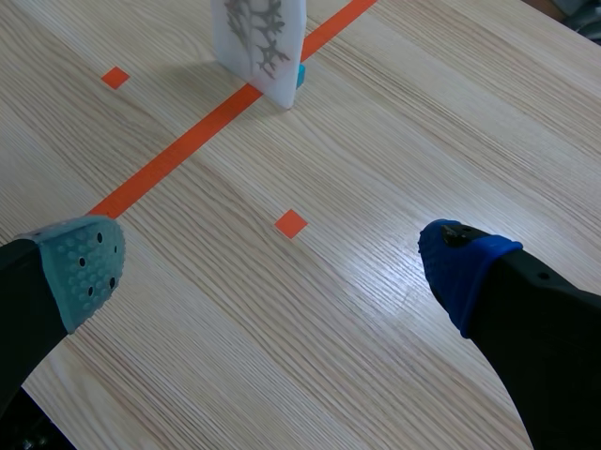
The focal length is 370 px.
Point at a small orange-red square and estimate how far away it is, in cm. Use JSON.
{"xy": [291, 222], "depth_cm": 30.7}
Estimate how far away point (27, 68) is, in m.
0.33
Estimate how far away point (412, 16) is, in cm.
40.9
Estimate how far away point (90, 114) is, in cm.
32.3
